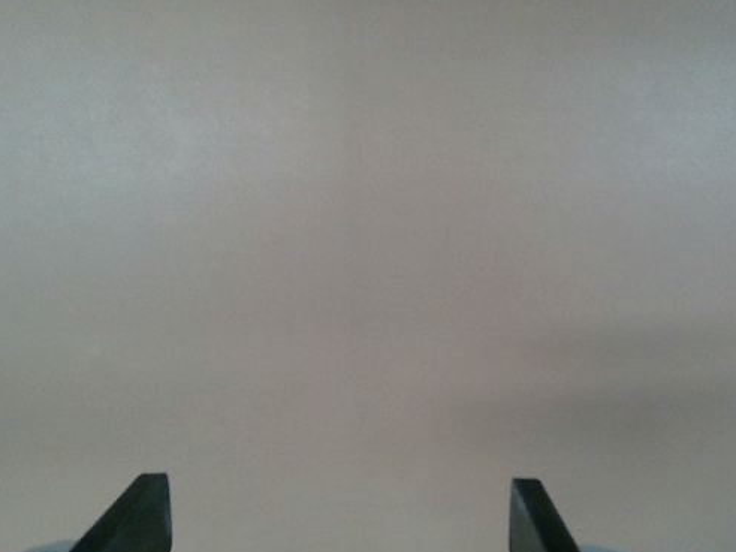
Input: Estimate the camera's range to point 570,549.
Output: About 114 mm.
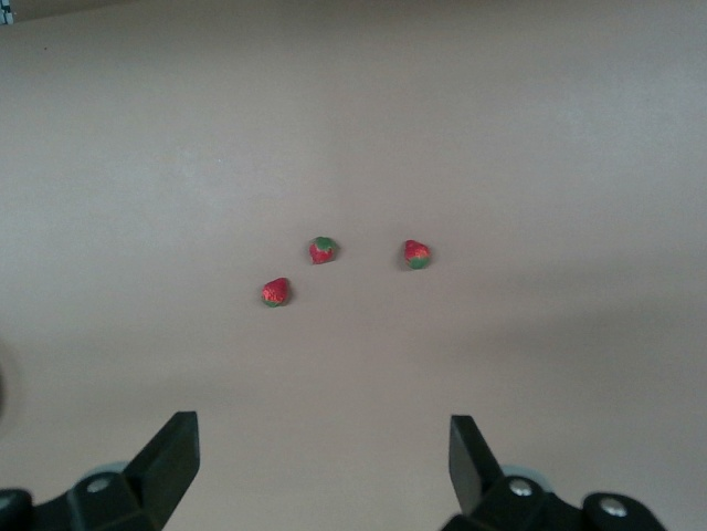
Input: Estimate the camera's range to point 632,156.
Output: About 521 mm.
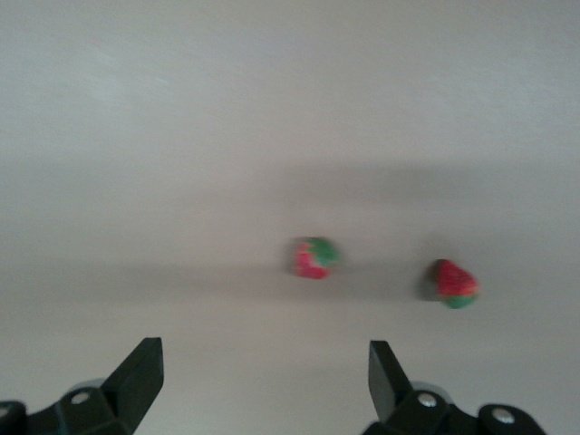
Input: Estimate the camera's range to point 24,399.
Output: About 317 mm.
